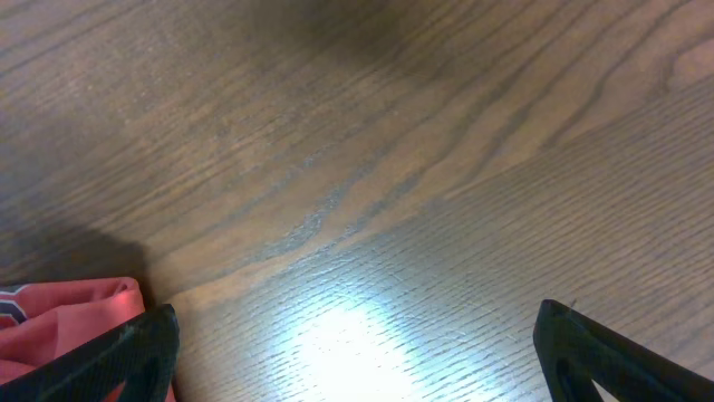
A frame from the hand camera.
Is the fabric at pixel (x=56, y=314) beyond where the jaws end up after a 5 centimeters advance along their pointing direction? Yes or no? yes
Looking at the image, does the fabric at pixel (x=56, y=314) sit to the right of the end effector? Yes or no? no
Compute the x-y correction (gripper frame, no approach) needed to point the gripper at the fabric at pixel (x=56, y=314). left 19.1 centimeters and down 9.1 centimeters
